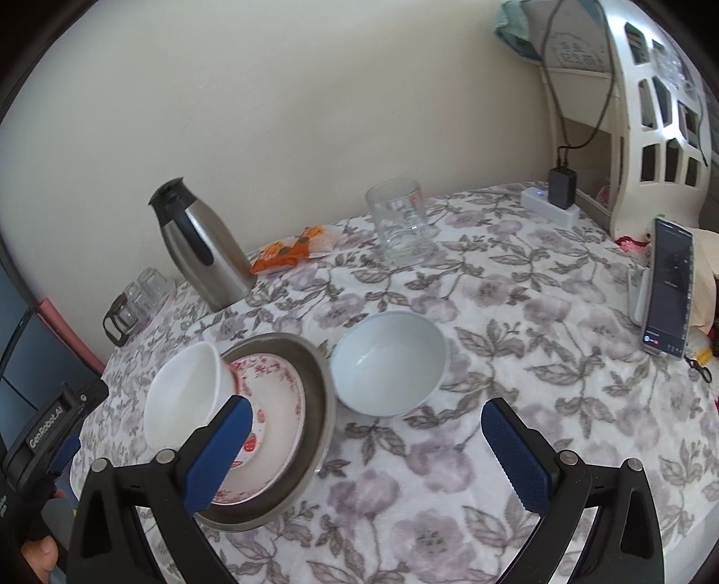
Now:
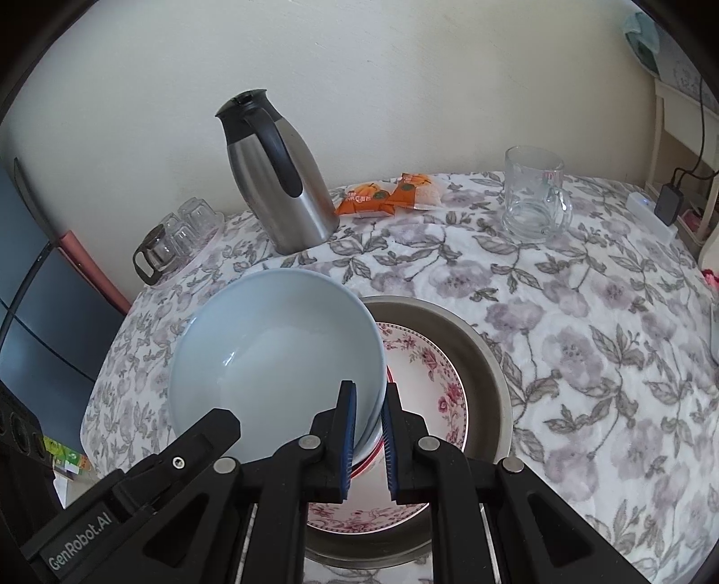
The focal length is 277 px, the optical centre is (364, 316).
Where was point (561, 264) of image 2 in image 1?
[431, 278]
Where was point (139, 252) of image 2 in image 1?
[108, 318]
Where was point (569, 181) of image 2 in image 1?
[461, 197]
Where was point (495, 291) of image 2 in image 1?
[366, 315]
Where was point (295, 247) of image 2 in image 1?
[223, 304]
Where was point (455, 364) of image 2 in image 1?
[303, 380]
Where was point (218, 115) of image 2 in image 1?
[150, 203]
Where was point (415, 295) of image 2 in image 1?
[301, 331]
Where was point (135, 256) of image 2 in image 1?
[105, 321]
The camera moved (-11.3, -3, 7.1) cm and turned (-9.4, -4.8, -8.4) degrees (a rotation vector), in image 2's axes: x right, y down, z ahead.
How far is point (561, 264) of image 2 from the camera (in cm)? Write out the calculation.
Same point in image 1: (431, 278)
Lens distortion: too large to triangulate
Depth by eye ≈ 27.5 cm
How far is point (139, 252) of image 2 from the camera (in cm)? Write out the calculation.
Same point in image 1: (108, 318)
Lens distortion: too large to triangulate
Depth by eye ≈ 49.8 cm
